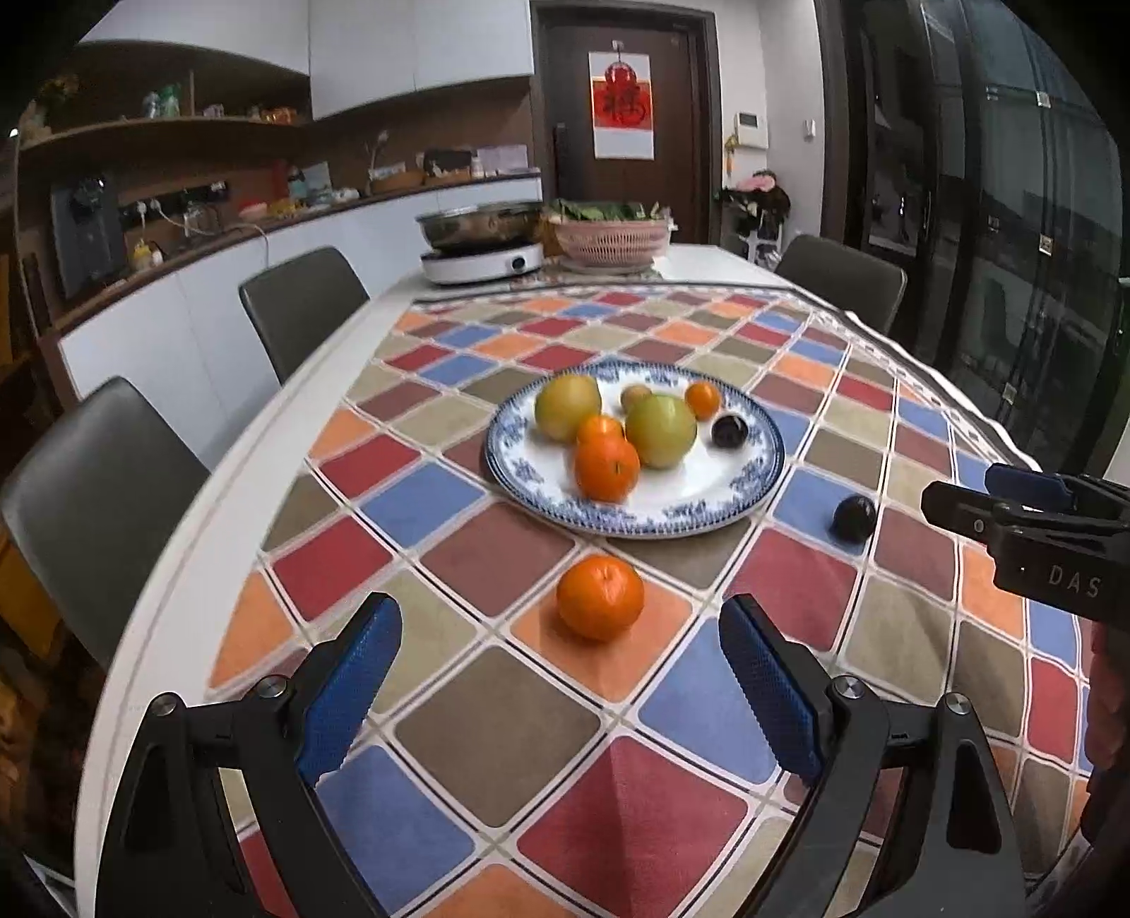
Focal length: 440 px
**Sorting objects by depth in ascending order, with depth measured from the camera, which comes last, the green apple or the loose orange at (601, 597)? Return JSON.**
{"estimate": "the green apple"}

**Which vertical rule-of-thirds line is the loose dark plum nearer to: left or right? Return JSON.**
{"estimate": "right"}

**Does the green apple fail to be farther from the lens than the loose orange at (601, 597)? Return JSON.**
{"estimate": "no"}

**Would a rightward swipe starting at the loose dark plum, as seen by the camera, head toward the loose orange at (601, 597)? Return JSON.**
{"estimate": "no"}

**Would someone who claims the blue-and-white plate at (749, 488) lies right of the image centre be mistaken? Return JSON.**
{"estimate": "no"}

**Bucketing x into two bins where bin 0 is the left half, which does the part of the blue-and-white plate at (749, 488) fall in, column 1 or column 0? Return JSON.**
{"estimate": "column 1"}

